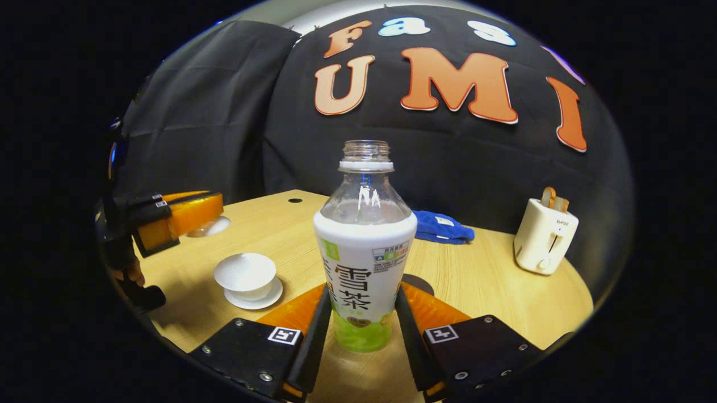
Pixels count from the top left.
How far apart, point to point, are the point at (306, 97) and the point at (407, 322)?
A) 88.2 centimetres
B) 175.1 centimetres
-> A)
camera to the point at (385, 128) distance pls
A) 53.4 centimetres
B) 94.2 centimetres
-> A)
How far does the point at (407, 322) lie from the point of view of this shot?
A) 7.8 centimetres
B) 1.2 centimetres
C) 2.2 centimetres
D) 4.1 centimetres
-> A)
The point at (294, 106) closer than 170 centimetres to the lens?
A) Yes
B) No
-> A)
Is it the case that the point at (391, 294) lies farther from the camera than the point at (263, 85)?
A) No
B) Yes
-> A)
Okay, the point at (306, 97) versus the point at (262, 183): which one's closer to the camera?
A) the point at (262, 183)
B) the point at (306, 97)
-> B)
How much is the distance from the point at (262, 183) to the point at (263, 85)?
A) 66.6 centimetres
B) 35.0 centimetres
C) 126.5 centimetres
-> A)
